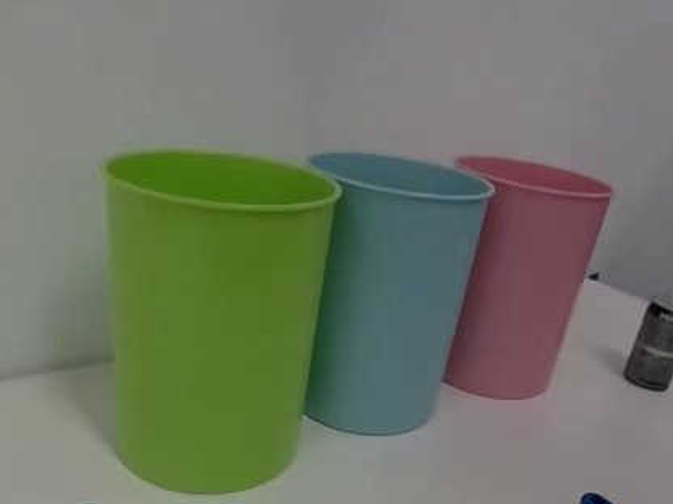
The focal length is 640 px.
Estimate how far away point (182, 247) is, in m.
0.376
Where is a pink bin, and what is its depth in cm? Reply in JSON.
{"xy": [535, 246], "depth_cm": 56.5}
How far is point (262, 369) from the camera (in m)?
0.427
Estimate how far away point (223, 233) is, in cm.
37.2
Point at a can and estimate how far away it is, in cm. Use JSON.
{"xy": [657, 351], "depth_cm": 68.6}
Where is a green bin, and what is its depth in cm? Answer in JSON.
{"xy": [215, 293], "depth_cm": 39.0}
